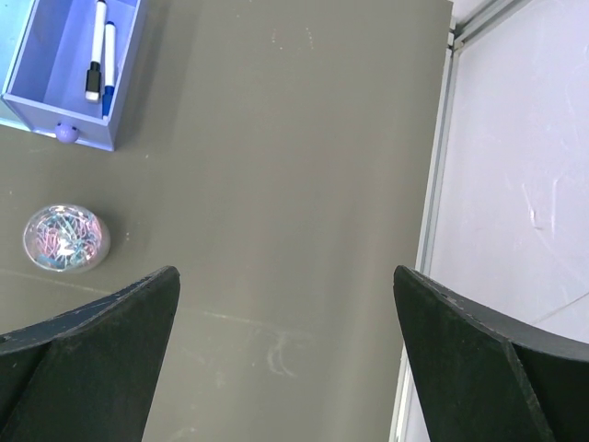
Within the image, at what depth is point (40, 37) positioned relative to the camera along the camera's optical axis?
12.35 inches

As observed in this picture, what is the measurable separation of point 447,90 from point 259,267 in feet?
1.421

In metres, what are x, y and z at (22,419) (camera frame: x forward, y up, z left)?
(0.064, -0.035, 0.048)

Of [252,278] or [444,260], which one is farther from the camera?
[444,260]

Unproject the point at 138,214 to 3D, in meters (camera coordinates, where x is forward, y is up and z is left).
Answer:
(0.370, 0.010, 0.160)

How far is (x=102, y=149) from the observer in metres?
0.365

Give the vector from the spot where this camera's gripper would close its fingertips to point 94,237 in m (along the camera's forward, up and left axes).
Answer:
(0.158, 0.009, 0.168)

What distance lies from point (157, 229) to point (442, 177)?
41.8cm

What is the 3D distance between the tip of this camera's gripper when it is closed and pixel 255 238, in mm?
262

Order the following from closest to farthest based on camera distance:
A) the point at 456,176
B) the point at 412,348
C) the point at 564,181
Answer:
1. the point at 412,348
2. the point at 564,181
3. the point at 456,176

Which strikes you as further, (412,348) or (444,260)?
(444,260)

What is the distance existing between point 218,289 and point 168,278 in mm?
259

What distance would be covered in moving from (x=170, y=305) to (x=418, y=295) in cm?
9.1

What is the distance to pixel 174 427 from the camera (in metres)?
0.358

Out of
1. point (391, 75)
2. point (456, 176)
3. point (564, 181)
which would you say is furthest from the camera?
point (456, 176)

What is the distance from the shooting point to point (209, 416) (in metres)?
0.370

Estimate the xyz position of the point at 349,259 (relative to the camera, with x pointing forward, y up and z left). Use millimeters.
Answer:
(444, -43, -68)

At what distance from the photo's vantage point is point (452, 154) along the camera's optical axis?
556 millimetres

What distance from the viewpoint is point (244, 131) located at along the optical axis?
418 mm

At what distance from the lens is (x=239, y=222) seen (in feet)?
1.324

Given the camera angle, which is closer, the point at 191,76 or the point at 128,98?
the point at 128,98

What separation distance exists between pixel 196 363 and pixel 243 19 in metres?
0.399

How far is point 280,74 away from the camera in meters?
0.442

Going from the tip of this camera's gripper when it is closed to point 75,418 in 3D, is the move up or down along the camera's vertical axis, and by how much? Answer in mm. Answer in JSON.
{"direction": "down", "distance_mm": 22}

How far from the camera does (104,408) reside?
0.295 ft

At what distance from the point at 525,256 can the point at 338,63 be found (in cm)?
32.5

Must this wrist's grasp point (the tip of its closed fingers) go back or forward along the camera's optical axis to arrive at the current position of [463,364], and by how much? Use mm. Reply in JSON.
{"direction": "back", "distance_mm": 59}
